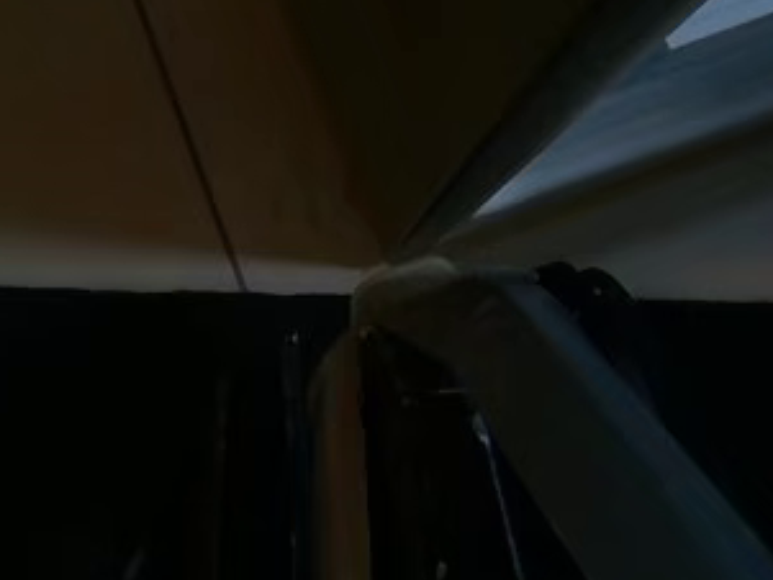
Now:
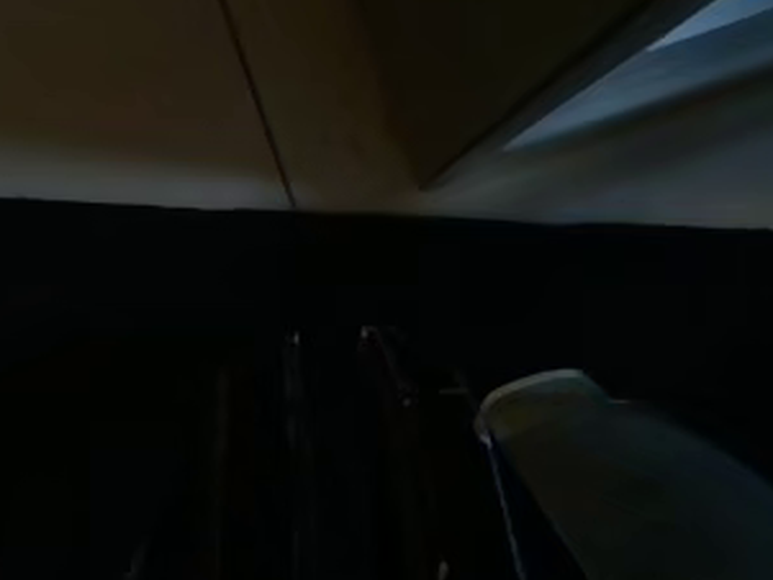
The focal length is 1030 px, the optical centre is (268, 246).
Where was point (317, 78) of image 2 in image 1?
[266, 139]
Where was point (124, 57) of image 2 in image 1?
[46, 121]
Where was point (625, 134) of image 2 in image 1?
[622, 194]
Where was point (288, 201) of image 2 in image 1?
[236, 281]
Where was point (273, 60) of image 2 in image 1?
[216, 120]
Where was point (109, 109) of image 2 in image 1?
[28, 179]
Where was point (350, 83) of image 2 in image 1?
[304, 144]
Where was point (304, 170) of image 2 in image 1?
[254, 247]
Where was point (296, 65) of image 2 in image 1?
[242, 125]
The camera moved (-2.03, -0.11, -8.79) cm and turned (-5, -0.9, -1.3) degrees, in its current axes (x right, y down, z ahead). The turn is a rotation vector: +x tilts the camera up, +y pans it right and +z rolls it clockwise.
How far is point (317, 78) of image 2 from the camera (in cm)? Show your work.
In image 1: (266, 139)
Lens distortion: small
Corrected for the turn = (266, 139) rotated by (5, 0.9, 1.3) degrees = (286, 47)
Disparity in x = 286 − 317 = -31 px
Pixels from centre = 286 − 268 = 18 px
Depth = (focal length × move right − pixels from centre × move ahead) / disparity = (1030 × (-2.03) − 18 × (-8.79)) / (-31) = (-2090.9 − (-158.22)) / (-31) = -1932.68 / (-31) = 62.3 cm
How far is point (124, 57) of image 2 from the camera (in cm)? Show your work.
In image 1: (46, 121)
Lens distortion: small
Corrected for the turn = (46, 121) rotated by (5, 0.9, 1.3) degrees = (64, 24)
Disparity in x = 64 − 124 = -60 px
Pixels from centre = 64 − 268 = -204 px
Depth = (focal length × move right − pixels from centre × move ahead) / disparity = (1030 × (-2.03) − (-204) × (-8.79)) / (-60) = (-2090.9 − 1793.16) / (-60) = -3884.06 / (-60) = 64.7 cm
